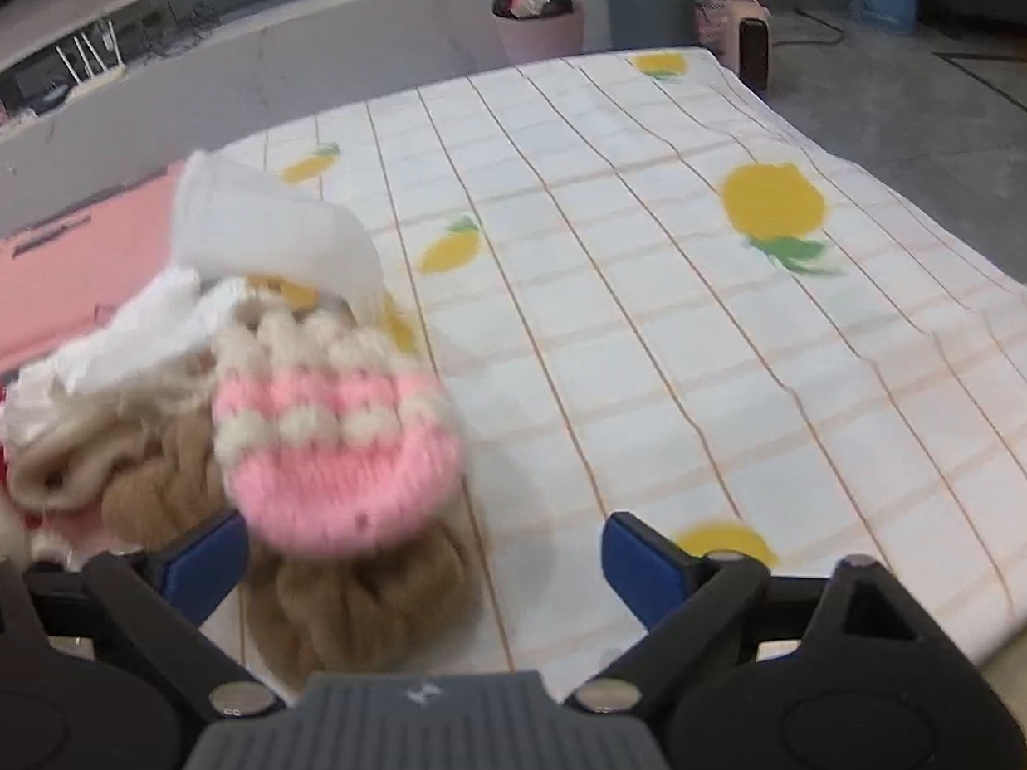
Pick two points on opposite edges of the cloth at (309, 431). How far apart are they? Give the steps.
True span ~ 7.5 cm
Endpoints: (215, 435), (451, 426)
Apparent span = sqrt((451 - 215)**2 + (435 - 426)**2) = 236 px
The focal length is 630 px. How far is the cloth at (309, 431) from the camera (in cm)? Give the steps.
Distance = focal length * true span / apparent span = 630 * 7.5 / 236 = 20.0 cm
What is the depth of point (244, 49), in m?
1.415
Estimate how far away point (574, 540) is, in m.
0.222
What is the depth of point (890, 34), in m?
1.482
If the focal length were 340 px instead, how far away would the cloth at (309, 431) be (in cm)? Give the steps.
Distance = focal length * true span / apparent span = 340 * 7.5 / 236 = 10.8 cm
